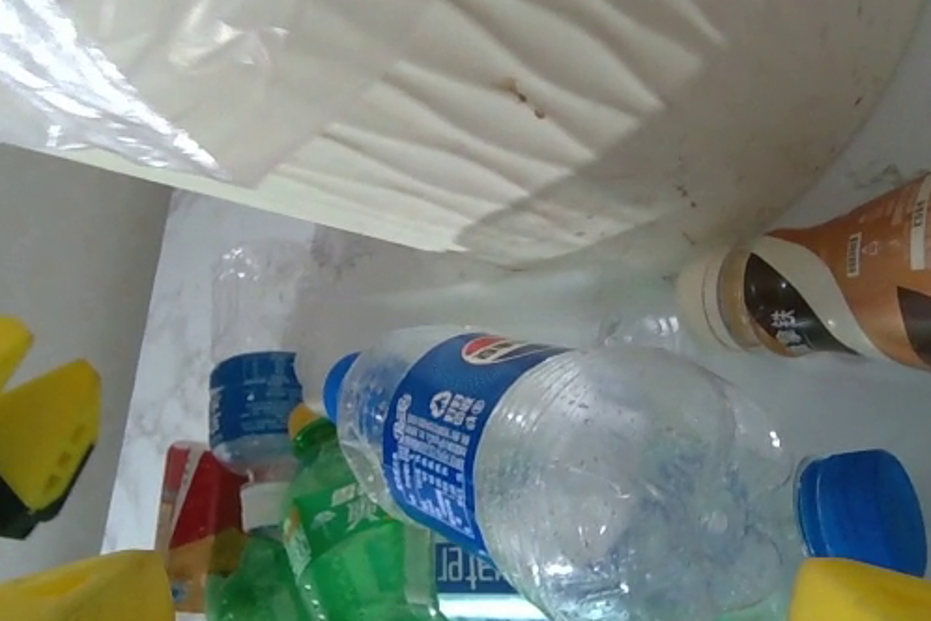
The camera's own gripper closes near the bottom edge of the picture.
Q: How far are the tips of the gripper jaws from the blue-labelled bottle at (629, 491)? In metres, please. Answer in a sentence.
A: The blue-labelled bottle at (629, 491) lies roughly 0.057 meters from the fingertips.
